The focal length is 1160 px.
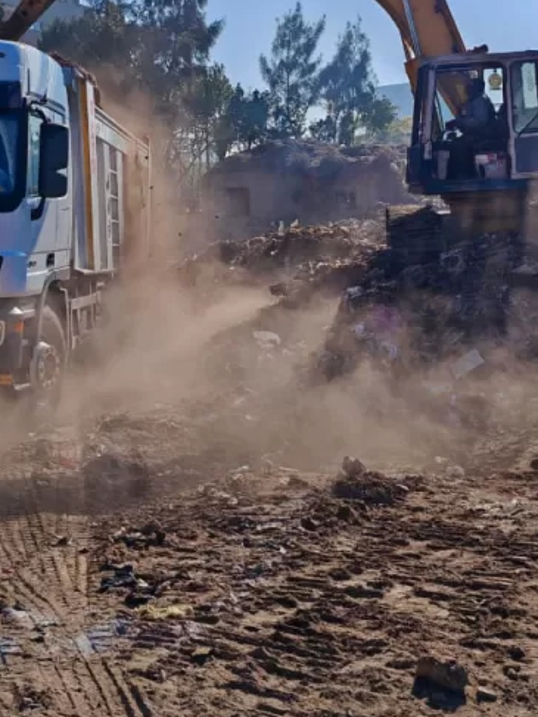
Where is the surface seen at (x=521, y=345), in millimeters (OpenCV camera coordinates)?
(2410, -142, 11285)

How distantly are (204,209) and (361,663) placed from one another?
120 ft

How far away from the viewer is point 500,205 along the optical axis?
528 inches

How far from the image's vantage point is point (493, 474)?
28.0 feet

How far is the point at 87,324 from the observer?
39.8 feet

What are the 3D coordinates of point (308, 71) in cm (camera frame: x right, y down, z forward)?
(195, -1384, 5484)

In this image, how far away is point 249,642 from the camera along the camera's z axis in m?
5.17

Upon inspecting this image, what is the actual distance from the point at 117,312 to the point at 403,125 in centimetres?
5147

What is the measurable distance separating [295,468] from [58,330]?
254cm

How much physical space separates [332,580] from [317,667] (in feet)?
3.63

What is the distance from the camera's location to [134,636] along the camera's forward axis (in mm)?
5225

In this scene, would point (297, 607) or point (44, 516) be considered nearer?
point (297, 607)

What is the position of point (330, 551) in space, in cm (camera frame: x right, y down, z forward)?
(33, 104, 651)

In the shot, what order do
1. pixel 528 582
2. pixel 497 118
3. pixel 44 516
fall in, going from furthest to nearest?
pixel 497 118 > pixel 44 516 > pixel 528 582

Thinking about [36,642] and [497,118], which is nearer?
[36,642]

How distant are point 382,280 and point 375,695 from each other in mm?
9170

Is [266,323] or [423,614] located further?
[266,323]

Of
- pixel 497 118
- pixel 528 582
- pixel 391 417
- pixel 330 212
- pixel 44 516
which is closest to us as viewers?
pixel 528 582

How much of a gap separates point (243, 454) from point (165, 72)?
3508cm

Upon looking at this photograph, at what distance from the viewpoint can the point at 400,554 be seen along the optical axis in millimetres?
6493

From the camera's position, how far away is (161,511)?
24.3 ft

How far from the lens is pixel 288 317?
14161 millimetres

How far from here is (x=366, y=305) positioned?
1266 centimetres
